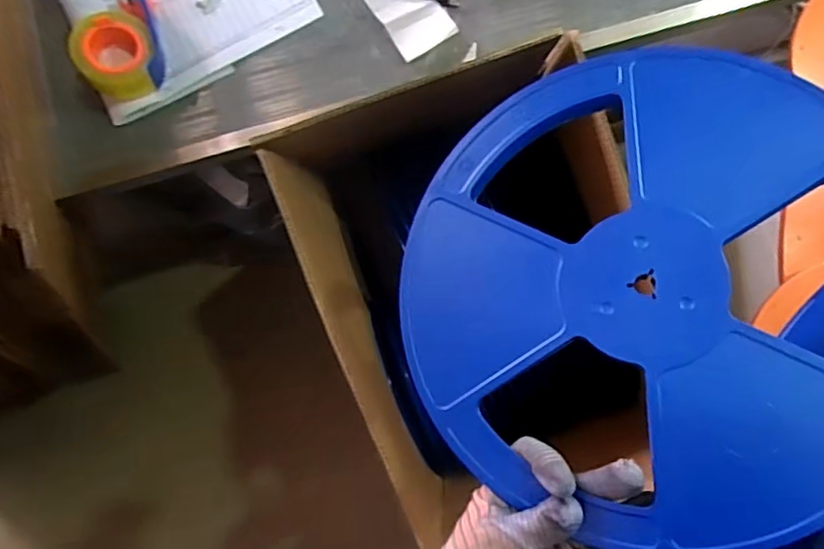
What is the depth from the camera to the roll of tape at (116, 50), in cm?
78.4
